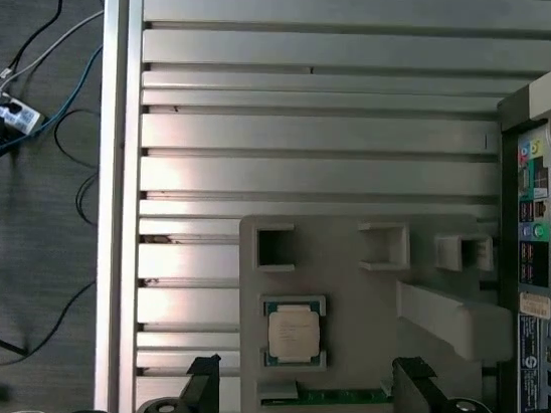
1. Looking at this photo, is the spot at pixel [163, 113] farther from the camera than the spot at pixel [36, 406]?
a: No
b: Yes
a
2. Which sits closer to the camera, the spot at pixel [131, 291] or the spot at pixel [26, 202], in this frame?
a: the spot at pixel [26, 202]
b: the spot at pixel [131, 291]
b
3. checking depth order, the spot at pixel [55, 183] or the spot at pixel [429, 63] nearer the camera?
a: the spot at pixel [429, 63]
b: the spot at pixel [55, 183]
a
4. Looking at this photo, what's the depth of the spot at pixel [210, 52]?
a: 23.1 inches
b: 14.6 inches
b
